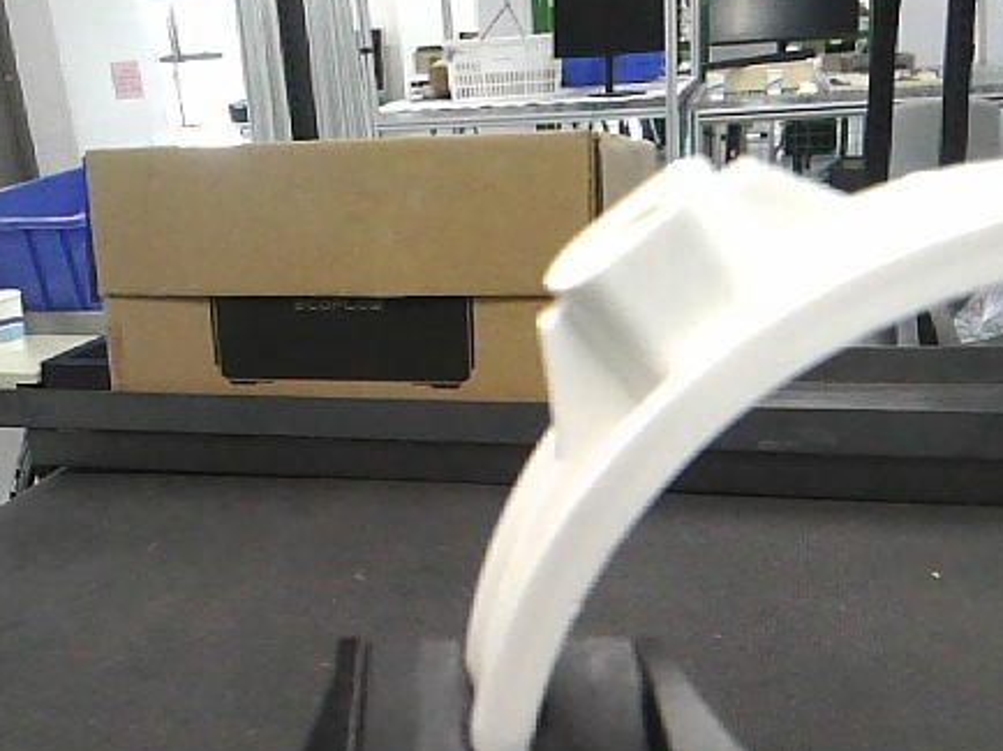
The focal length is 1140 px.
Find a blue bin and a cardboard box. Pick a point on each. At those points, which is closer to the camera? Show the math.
Blue bin: pixel (28, 259), depth ≈ 187.5 cm
Cardboard box: pixel (347, 232), depth ≈ 98.5 cm
Comparison: 98.5 < 187.5
Answer: cardboard box
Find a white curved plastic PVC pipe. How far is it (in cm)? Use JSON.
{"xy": [717, 283], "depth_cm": 9.0}
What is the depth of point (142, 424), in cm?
105.4
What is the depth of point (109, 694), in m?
0.721
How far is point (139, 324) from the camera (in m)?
1.058
